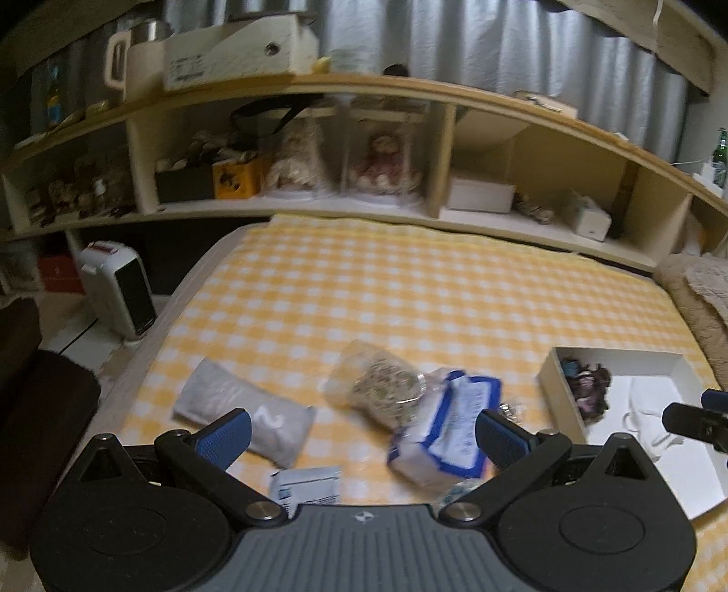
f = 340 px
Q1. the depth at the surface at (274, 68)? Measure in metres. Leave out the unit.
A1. 0.448

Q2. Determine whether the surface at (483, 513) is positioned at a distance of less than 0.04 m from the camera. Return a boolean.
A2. False

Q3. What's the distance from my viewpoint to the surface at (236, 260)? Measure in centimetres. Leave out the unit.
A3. 53.1

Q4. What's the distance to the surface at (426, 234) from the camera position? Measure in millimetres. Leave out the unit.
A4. 657

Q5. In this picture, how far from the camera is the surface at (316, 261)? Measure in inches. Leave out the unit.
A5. 21.8

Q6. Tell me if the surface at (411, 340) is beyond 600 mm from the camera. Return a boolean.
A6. False

